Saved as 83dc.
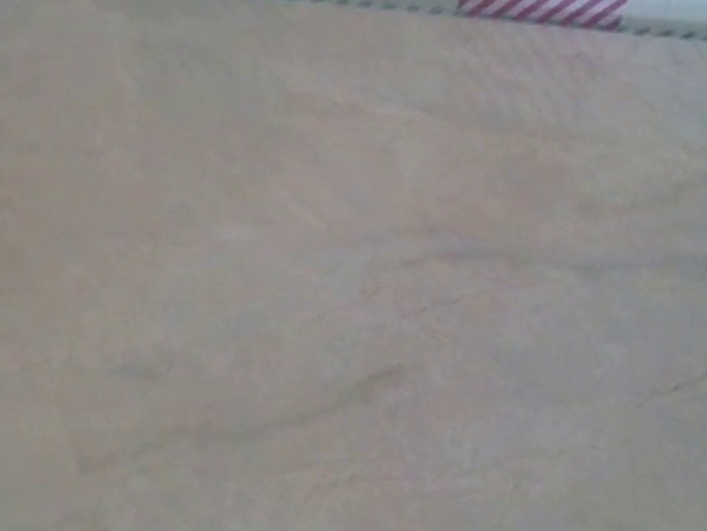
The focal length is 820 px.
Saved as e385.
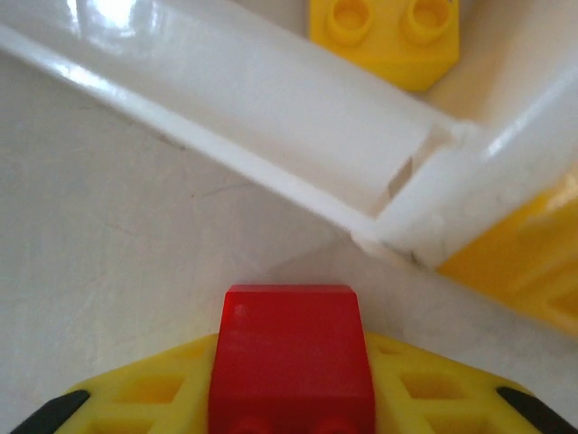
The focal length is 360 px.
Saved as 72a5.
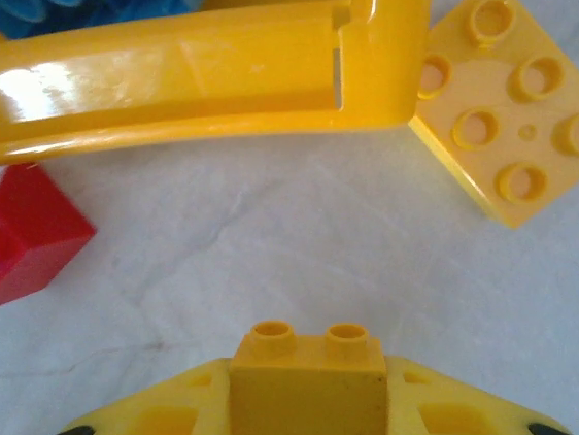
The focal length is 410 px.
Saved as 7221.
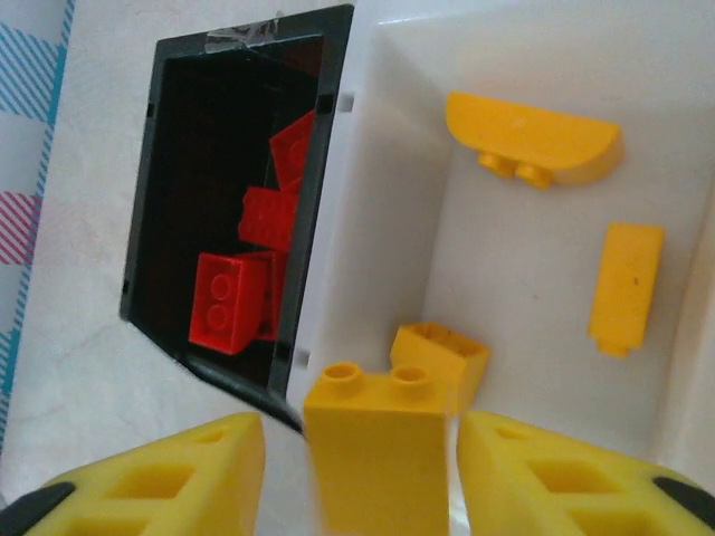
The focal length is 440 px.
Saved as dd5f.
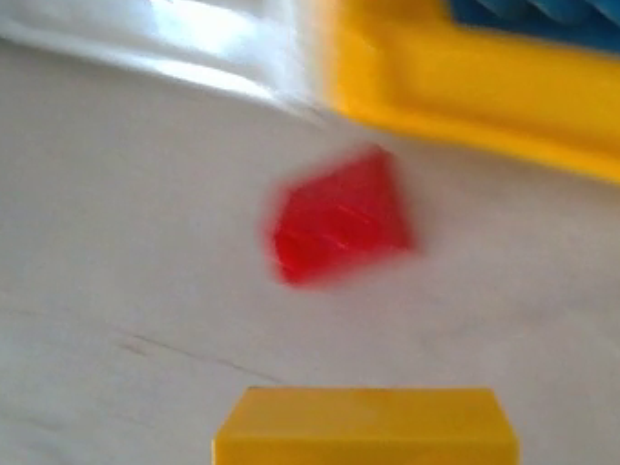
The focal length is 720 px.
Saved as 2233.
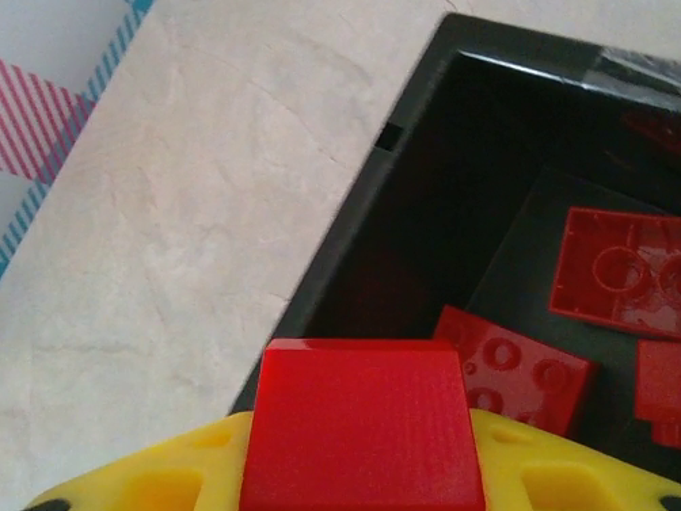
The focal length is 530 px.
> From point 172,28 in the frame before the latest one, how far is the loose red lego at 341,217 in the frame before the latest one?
About 66 millimetres.
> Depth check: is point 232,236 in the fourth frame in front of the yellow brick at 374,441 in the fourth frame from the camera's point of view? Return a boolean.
False
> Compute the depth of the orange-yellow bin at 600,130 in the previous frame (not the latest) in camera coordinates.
About 148 millimetres.
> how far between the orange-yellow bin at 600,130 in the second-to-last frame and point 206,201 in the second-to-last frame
About 125 millimetres.
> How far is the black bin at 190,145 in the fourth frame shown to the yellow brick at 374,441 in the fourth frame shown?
About 201 millimetres.
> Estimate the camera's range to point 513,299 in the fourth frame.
About 191 millimetres.
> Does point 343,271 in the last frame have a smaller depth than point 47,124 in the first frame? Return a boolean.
True
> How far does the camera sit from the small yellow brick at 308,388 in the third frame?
About 75 millimetres.
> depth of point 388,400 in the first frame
About 232 millimetres.
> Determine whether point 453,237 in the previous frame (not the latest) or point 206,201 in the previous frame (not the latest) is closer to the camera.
Point 453,237 in the previous frame (not the latest).
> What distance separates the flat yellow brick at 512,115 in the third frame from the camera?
About 88 millimetres.
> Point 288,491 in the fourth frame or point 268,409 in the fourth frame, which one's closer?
Point 268,409 in the fourth frame.
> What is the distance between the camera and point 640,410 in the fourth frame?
About 164 millimetres.
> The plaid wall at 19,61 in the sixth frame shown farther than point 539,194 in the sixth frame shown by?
About 230 millimetres.
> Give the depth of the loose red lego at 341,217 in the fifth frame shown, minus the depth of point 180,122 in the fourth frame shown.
-53 millimetres.
